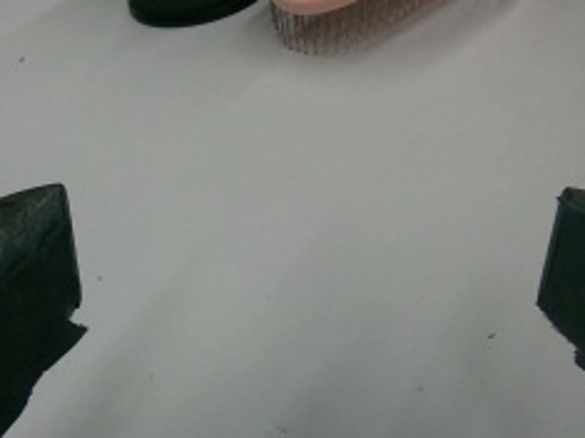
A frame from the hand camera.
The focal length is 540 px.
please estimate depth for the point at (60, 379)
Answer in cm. I'd say 14.3 centimetres.
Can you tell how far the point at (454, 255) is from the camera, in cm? Maybe 15.4 centimetres.
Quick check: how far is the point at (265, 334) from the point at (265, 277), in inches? Just about 0.8 inches.
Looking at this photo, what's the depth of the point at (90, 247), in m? I'd estimate 0.177 metres.
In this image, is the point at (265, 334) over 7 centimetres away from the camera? Yep
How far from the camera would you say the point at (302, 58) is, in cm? 24.1 centimetres or so.
